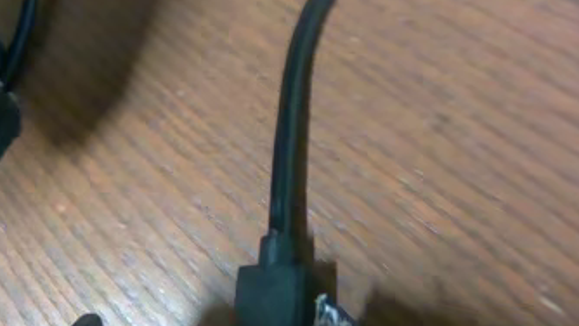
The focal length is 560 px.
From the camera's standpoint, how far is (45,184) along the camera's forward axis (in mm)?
126

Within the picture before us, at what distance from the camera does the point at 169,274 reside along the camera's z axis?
114 mm

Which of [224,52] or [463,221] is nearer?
[463,221]

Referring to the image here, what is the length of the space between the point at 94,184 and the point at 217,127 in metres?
0.031

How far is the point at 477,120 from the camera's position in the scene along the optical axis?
4.57 inches

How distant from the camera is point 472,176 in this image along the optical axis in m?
0.113

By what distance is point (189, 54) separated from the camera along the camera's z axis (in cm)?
13.2

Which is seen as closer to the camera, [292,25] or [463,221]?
[463,221]

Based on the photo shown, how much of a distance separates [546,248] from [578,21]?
0.151ft

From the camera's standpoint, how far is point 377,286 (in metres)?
0.108

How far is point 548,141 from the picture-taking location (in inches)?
4.44

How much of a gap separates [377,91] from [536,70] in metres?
0.030

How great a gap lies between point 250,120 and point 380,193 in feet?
0.104

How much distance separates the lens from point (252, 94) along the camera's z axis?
0.126 metres

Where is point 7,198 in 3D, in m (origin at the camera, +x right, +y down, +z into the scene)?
(-0.068, 0.009, 0.127)

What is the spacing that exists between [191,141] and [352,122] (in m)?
0.035

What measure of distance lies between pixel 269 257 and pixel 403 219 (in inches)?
1.05

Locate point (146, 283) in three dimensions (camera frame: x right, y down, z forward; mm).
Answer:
(-30, 25, 114)

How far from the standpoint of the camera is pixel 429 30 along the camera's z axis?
0.124m

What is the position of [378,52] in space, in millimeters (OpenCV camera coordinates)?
(18, -23, 124)
